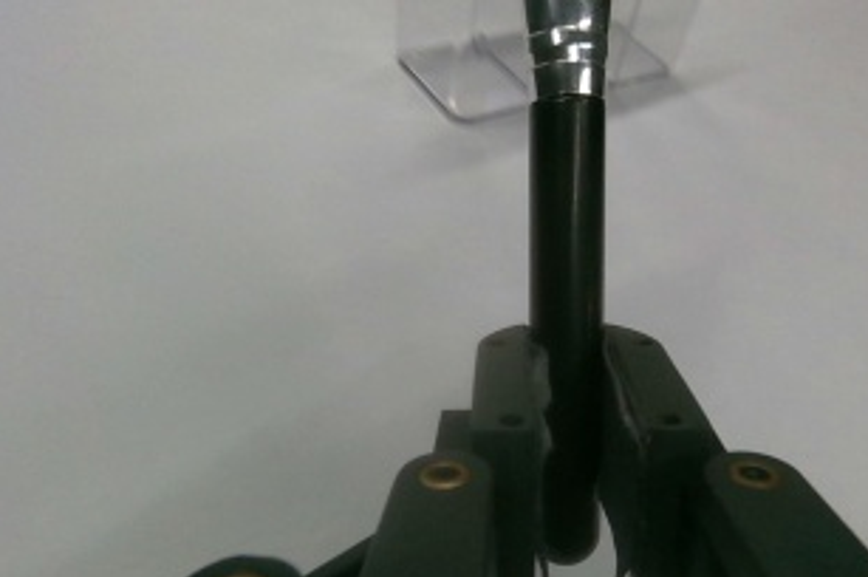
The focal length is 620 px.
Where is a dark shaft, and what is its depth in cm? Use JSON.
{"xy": [566, 117], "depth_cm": 7.8}
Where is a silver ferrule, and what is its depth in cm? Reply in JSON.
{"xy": [561, 77], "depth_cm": 7.8}
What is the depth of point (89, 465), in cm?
14.7
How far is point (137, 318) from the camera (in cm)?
17.3
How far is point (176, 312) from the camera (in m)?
0.176
